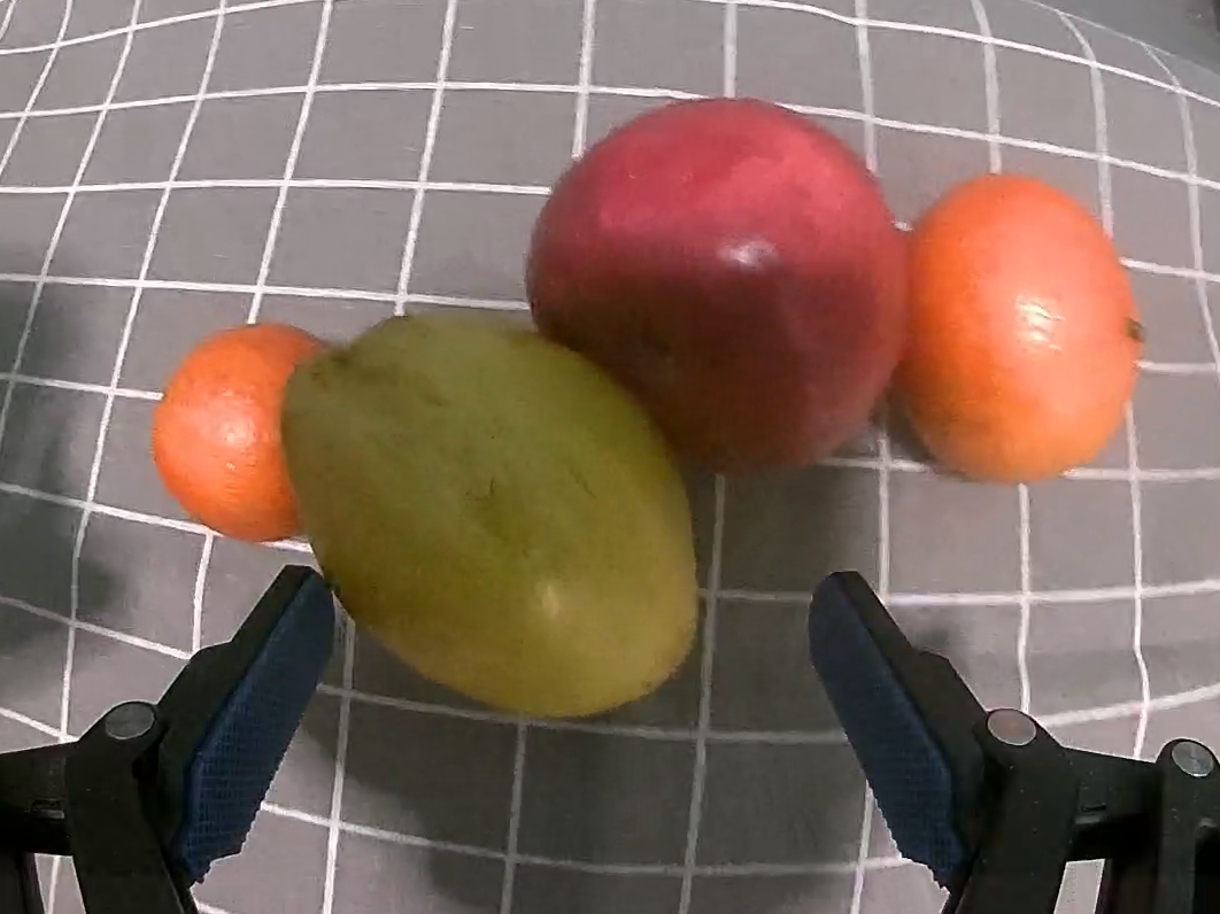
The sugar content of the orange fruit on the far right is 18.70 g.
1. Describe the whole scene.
Four pieces of fruit lie close together on a grey cloth with a white grid pattern: two orange citrus fruits, a yellow-green mango-like fruit and a round red fruit. The two black jaws of a gripper, with blue pads, reach in from the bottom corners.
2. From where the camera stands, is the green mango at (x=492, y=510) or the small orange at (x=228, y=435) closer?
green mango
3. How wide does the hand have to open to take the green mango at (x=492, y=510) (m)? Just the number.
0.059
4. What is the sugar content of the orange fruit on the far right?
18.70 g
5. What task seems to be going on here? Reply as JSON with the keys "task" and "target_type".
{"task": "reaching in to pick up an item", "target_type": "fruit"}
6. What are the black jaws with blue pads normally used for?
They are used for gripping and picking up objects.
